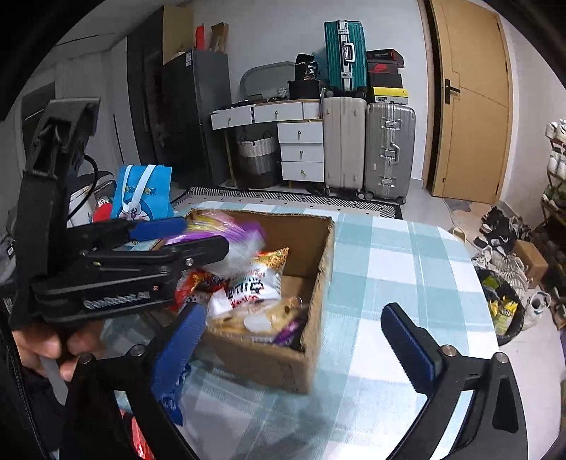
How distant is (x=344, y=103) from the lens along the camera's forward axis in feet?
3.97

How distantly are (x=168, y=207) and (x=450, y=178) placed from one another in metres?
2.03

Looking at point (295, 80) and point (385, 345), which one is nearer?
point (385, 345)

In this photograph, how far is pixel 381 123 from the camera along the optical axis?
1.20 m

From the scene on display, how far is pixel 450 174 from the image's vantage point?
1452mm

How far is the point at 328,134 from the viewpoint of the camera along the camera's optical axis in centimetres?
139.3

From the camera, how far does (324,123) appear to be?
1353 millimetres

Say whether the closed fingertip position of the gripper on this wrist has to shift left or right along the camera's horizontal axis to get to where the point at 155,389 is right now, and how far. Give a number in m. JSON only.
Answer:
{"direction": "left", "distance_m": 0.048}

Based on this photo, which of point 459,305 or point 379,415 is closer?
point 379,415

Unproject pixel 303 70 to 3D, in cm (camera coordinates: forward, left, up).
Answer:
(118.6, -7.4, 125.6)

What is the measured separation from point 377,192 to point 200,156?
159.8cm

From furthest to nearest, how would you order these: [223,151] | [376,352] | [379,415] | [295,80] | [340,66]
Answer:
[223,151] → [295,80] → [340,66] → [376,352] → [379,415]

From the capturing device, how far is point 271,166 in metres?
1.77

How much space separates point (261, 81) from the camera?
1594 mm

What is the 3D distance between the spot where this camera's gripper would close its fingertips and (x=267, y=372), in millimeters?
67

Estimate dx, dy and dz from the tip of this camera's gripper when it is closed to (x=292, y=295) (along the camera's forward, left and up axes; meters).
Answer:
(0.140, 0.003, -0.027)

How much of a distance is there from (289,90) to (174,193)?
157.5cm

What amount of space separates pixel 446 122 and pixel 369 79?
0.72 m

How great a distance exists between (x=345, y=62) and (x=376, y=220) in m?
1.36

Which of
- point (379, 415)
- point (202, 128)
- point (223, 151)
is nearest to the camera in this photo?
point (379, 415)

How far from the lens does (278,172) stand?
1.84 metres

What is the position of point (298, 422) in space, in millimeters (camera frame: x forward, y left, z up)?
(150, -4, -162)

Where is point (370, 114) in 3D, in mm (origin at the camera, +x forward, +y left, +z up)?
(1206, -523, 881)

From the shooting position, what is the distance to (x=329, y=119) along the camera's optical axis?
4.334ft

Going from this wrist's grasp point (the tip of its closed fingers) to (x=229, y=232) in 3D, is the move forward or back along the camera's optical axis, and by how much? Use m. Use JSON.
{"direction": "forward", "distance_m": 0.082}

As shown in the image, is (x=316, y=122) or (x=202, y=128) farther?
(x=202, y=128)

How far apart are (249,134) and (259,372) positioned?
7.344ft
